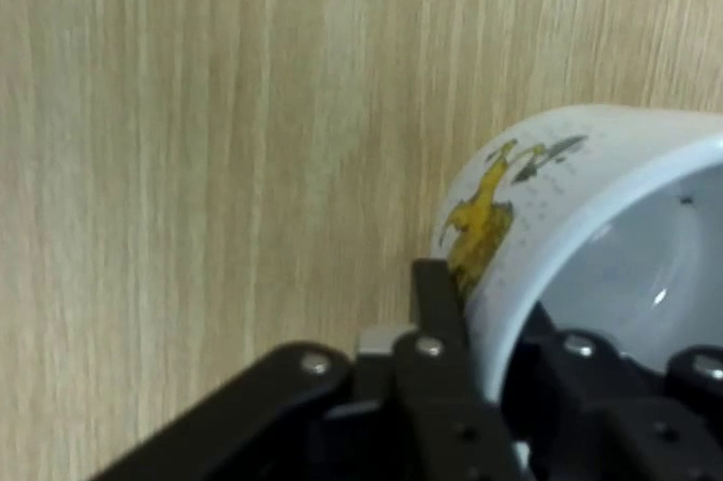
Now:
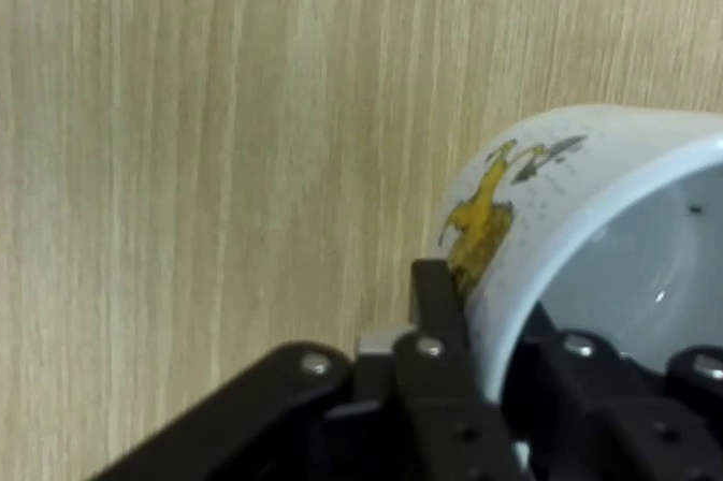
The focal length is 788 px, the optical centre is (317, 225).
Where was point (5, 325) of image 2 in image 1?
[28, 310]
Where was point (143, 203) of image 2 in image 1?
[172, 178]
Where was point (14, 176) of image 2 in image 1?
[35, 151]
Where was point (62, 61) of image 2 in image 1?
[85, 27]
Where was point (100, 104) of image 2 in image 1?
[126, 73]
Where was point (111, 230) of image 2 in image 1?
[138, 207]
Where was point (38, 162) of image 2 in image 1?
[60, 136]
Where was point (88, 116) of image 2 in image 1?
[113, 86]
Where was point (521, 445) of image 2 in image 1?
on the gripper
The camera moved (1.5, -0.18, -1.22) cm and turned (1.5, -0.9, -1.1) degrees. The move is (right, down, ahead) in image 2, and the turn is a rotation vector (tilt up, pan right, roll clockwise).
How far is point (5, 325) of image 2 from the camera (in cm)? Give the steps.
Match in image 1: (28, 310)
Lens distortion: small
Without the rotation = (28, 310) rotated by (-1.5, 0.9, 1.1) degrees = (39, 325)
Parallax in x = 39 - 5 = 34 px
Pixels from centre = 39 - 317 = -278 px
Depth = (focal length × move right - pixels from centre × move ahead) / parallax = (788 × 1.5 - (-278) × (-1.22)) / 34 = (1182 - 339.16) / 34 = 842.84 / 34 = 24.8 cm
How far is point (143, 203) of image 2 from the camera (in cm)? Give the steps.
Match in image 1: (172, 178)
Lens distortion: small
Without the rotation = (172, 178) rotated by (-1.5, 0.9, 1.1) degrees = (186, 196)
Parallax in x = 186 - 143 = 43 px
Pixels from centre = 186 - 317 = -131 px
Depth = (focal length × move right - pixels from centre × move ahead) / parallax = (788 × 1.5 - (-131) × (-1.22)) / 43 = (1182 - 159.82) / 43 = 1022.18 / 43 = 23.8 cm
